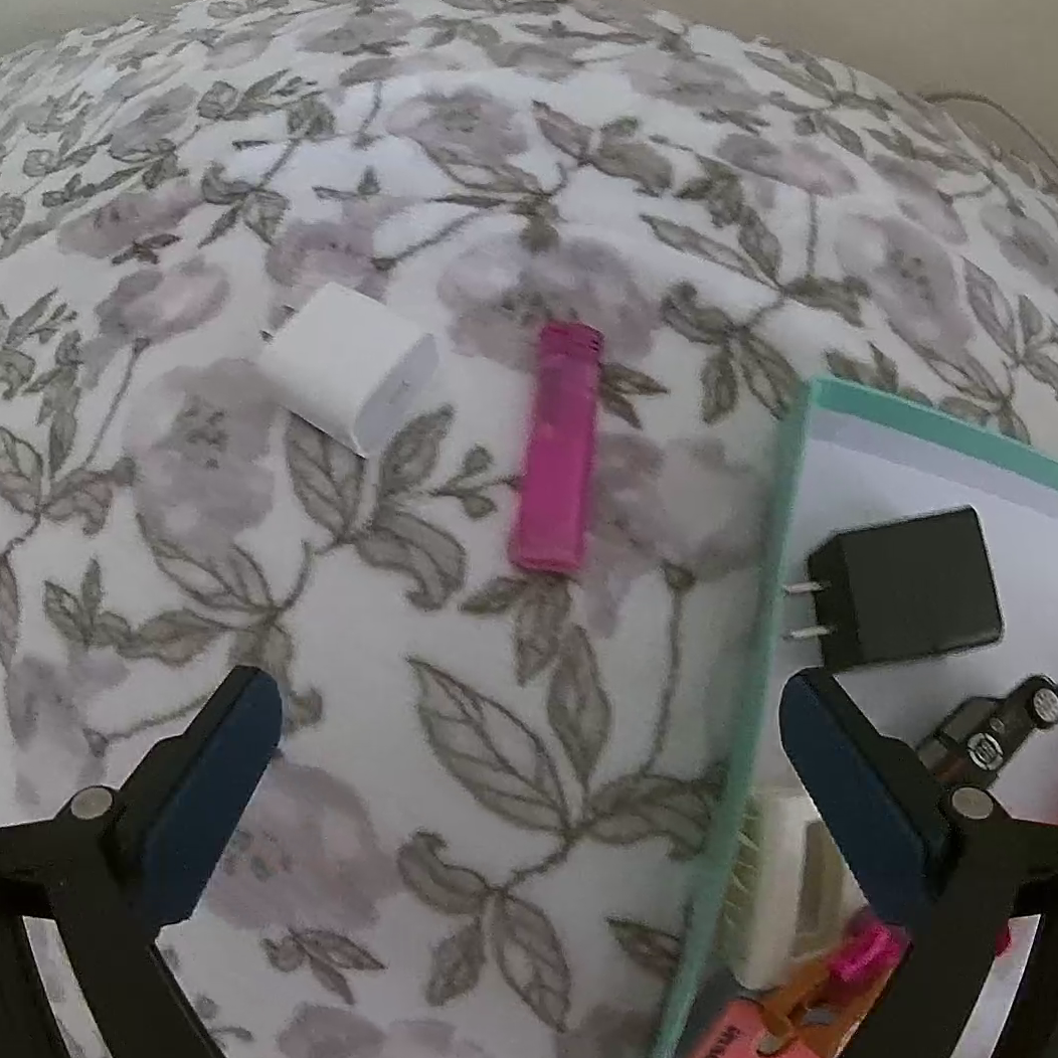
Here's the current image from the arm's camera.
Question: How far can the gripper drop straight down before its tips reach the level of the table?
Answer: 37 mm.

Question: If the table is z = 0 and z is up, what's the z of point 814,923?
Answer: 28 mm.

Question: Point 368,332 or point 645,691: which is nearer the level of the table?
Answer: Point 645,691.

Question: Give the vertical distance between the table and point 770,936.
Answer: 33 mm.

